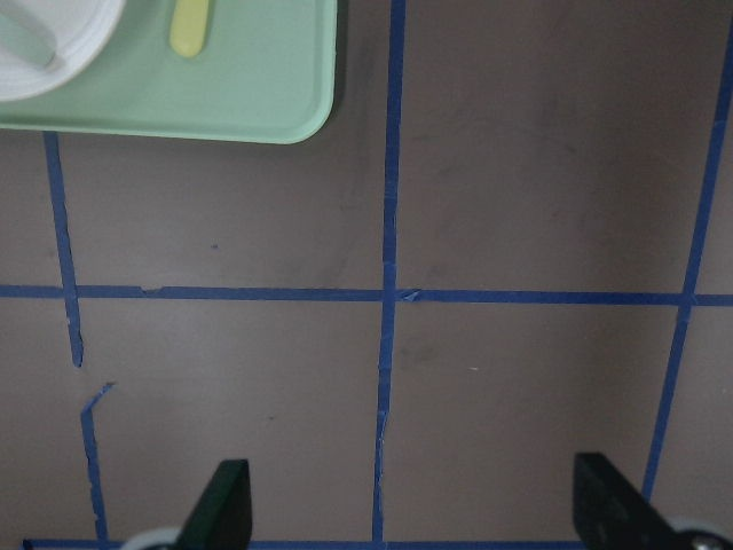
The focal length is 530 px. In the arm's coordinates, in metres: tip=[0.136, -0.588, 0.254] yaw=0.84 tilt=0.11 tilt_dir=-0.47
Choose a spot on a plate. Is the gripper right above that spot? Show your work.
Plate: pixel (80, 25)
Where the gripper would land: (377, 282)
Error right in the picture ≈ -0.192 m
Error up in the picture ≈ 0.183 m
Picture right, in the arm's axes = (cos(yaw), sin(yaw)) = (cos(0.84), sin(0.84)) = (0.667, 0.745)
Picture up, in the arm's axes = (-sin(yaw), cos(yaw)) = (-0.745, 0.667)
Move = error right · picture right + error up · picture up = -0.192 · (0.667, 0.745) + 0.183 · (-0.745, 0.667) = (-0.264, -0.021) m
Goal = tip + move = (0.136, -0.588) + (-0.264, -0.021) = (-0.128, -0.609) m
Length of the move = √((-0.264)² + (-0.021)²) = 0.265 m
Lined up (within 0.02 m)? 0.265 ≥ 0.02, so no
